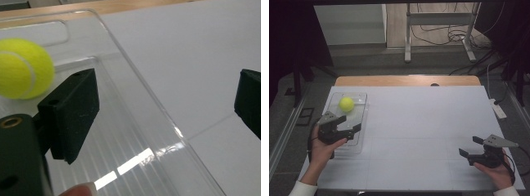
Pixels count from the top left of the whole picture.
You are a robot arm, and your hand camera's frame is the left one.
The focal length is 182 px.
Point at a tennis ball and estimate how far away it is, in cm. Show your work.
Pixel: (15, 70)
Endpoints: (16, 38), (16, 99)
Size in pixels = 99 - 38 = 61 px
Actual size ≈ 6.1 cm
Depth = focal length × actual size / size in pixels = 182 × 6.1 / 61 = 18.2 cm
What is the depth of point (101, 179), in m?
0.172
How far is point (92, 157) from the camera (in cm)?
18.3
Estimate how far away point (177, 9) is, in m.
0.428
